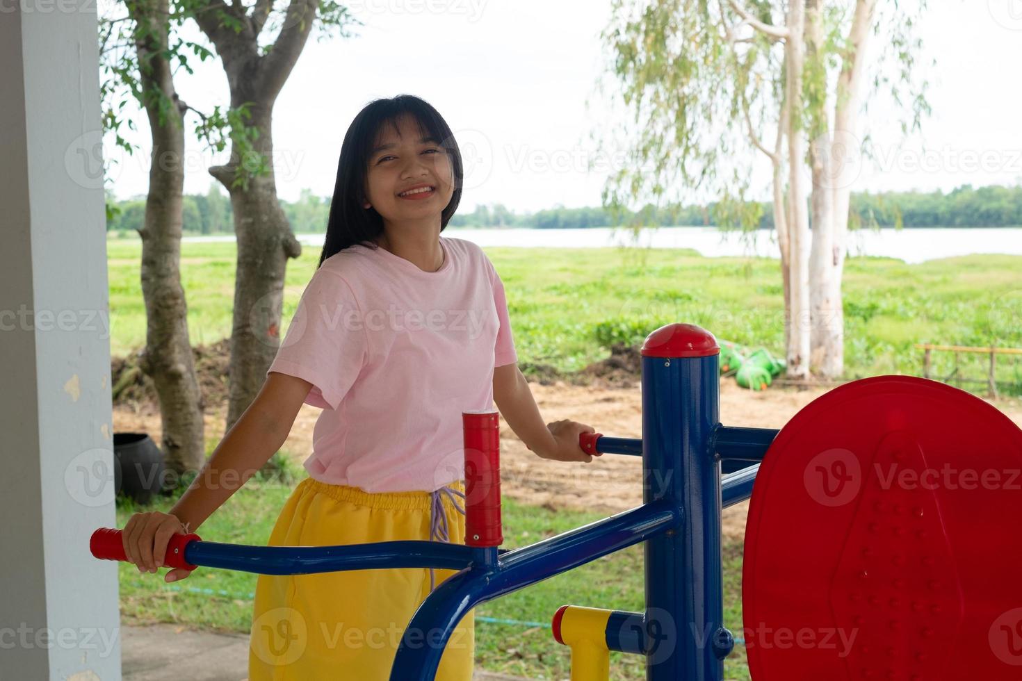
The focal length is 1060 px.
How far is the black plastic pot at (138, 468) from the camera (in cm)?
471.1
